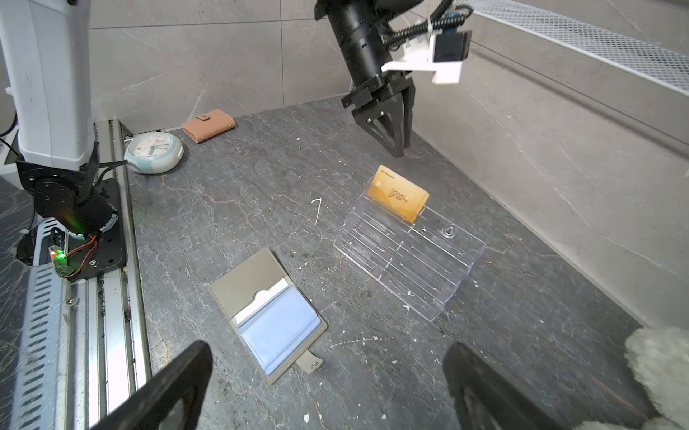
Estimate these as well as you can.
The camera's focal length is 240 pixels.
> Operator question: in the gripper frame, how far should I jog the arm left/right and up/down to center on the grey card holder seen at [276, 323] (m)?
0.082 meters left and 0.198 meters down.
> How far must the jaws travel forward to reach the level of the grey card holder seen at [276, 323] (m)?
0.184 meters.
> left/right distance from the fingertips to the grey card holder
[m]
0.082 meters left.
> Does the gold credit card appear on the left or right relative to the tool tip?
Right.
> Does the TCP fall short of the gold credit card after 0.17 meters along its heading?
Yes.
